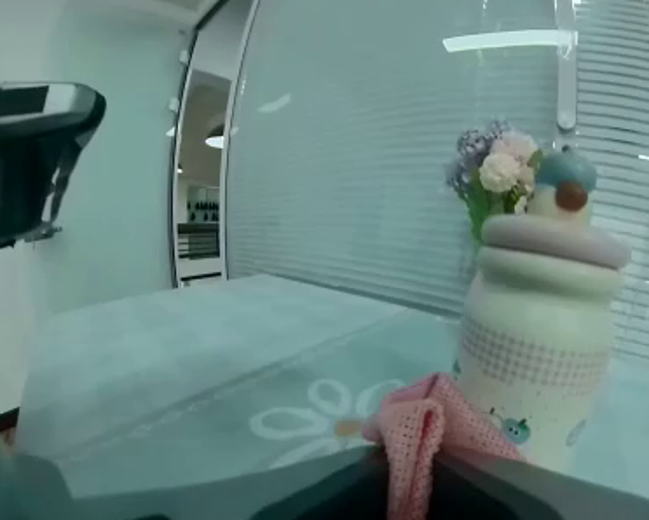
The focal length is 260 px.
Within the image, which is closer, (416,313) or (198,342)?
(198,342)

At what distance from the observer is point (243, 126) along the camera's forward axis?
1.00 meters

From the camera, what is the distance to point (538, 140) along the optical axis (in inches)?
13.84

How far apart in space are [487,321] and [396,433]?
0.06m

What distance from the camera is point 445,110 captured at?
18.72 inches

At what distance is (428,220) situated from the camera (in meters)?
0.52

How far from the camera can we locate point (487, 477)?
0.05 metres

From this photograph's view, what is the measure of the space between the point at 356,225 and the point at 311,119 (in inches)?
13.69

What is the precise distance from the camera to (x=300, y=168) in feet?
2.55

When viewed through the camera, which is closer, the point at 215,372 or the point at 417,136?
the point at 215,372

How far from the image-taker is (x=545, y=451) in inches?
2.65

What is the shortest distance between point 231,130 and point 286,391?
1093 mm

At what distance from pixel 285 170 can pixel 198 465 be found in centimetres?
78.1

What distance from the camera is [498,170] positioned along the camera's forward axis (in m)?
0.25

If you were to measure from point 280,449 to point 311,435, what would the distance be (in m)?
0.03

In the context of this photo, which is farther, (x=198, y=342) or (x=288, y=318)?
(x=288, y=318)

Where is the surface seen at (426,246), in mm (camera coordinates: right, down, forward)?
(208, -32, 523)

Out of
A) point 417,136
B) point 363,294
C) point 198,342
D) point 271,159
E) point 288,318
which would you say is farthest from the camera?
point 271,159

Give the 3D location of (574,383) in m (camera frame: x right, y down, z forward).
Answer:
(0.089, 0.043, 0.059)

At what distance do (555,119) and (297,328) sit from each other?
0.56 metres

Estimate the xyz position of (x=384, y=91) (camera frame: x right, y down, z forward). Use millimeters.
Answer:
(116, -397, 576)

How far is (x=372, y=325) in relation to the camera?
1.402 ft

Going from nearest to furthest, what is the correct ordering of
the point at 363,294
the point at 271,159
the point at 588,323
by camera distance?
1. the point at 588,323
2. the point at 363,294
3. the point at 271,159
